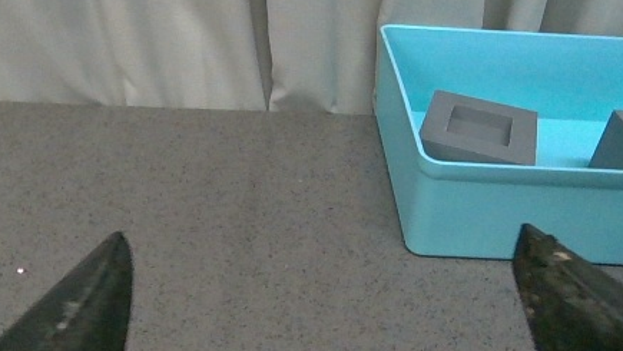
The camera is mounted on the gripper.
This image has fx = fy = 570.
Query: Which sits nearest the claw tips: the square-recess cube at (464, 129) or the blue box at (460, 208)? Reply in plain English.
Result: Closer one's the blue box.
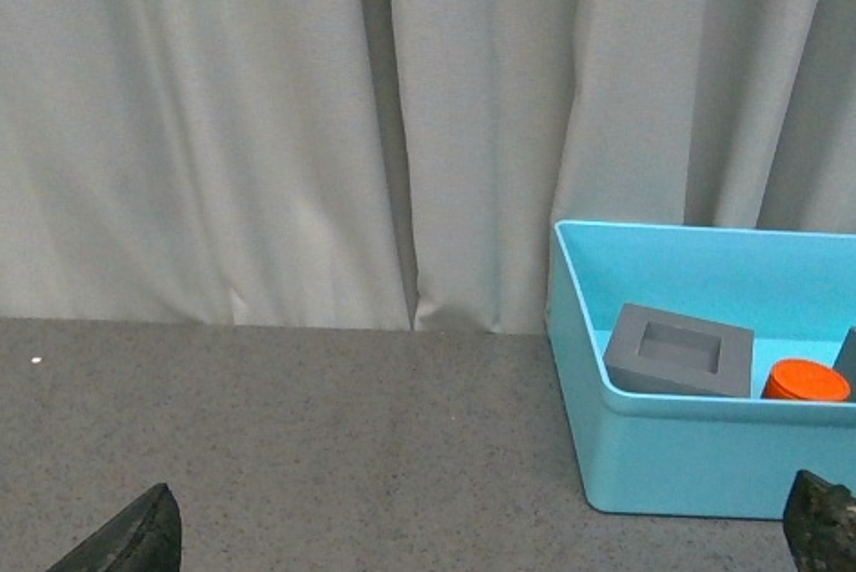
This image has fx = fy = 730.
Query: Which sits nearest the claw tips: the square-recess cube at (662, 353) or the blue box at (657, 453)? Reply in plain English.
Result: Closer one's the blue box.
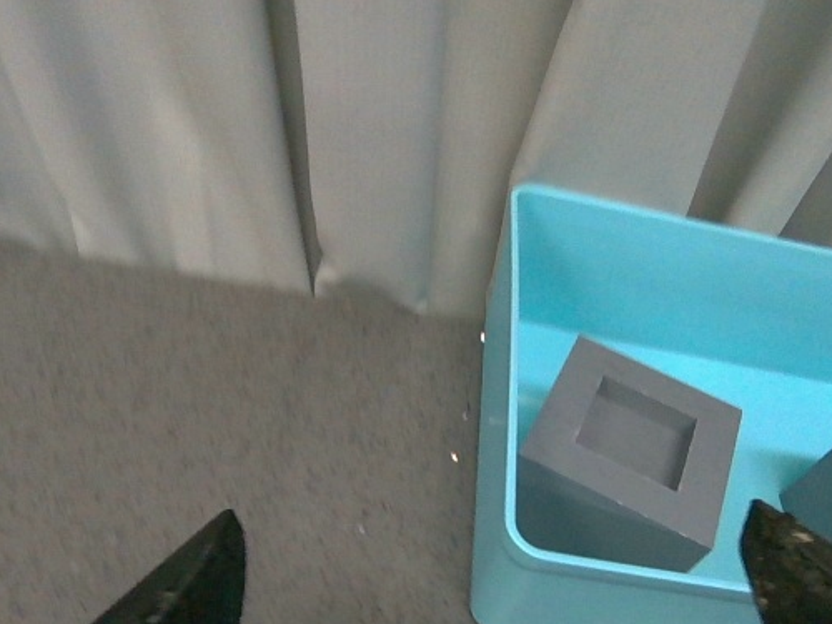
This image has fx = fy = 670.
Query: Which sits nearest the claw tips: the blue box at (819, 340) or the square-recess cube at (628, 448)? Reply in plain English.
Result: Closer one's the square-recess cube.
